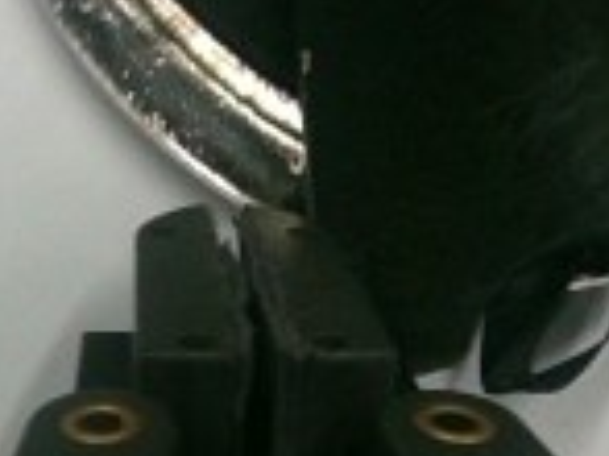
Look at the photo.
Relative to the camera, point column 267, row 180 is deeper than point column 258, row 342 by 2.8 centimetres.
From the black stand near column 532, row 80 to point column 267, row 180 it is 3.3 centimetres.
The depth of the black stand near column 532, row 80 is 11.1 centimetres.
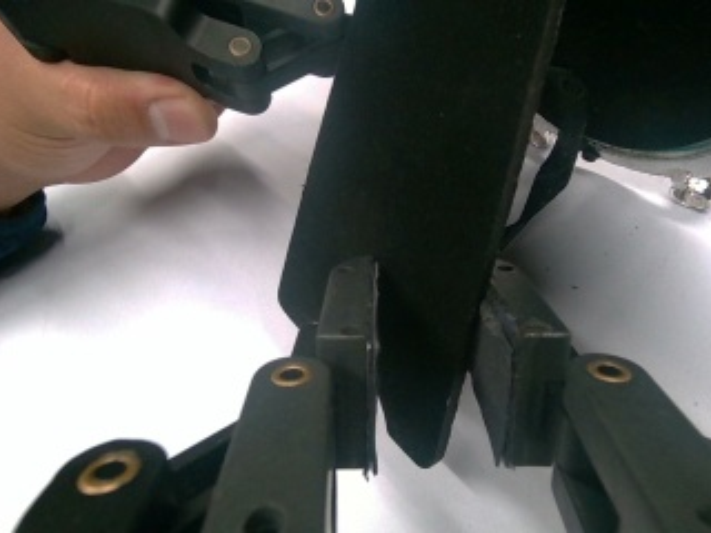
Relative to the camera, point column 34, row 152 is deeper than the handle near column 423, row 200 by 7.5 centimetres.
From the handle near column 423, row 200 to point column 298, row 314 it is 6.4 centimetres.
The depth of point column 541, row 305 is 7.6 centimetres.
